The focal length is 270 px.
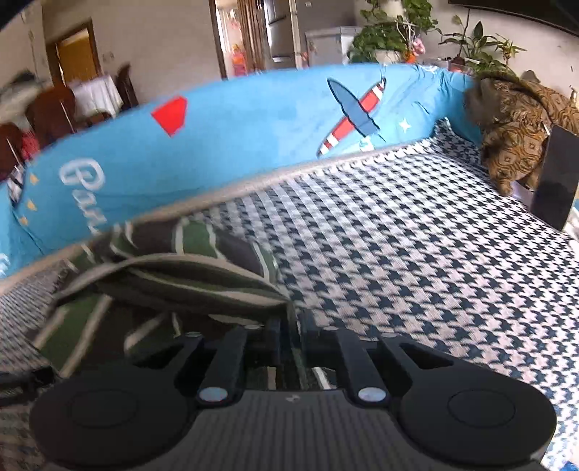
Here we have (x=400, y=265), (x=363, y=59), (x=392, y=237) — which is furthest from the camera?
(x=363, y=59)

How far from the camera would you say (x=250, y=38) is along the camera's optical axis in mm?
3185

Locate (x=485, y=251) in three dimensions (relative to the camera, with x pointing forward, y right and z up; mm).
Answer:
(260, 229, 1)

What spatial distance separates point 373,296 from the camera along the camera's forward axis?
0.247 m

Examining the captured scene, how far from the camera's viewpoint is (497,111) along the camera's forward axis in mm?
302

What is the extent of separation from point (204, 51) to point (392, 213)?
3.996 meters

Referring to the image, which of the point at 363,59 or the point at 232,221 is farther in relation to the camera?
the point at 363,59

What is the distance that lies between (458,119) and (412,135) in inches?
4.52

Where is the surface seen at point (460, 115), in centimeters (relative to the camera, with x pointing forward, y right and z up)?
(42.1, 34.7, 27.9)

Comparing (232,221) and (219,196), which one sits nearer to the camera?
(232,221)

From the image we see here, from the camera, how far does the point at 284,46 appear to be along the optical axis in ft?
5.847

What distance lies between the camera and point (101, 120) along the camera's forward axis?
4.392 ft

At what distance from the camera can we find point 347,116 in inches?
16.85

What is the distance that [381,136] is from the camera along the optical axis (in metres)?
0.457

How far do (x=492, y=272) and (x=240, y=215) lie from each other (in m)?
0.325

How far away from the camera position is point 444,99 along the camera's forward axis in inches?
17.41

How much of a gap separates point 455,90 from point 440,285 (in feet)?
1.483
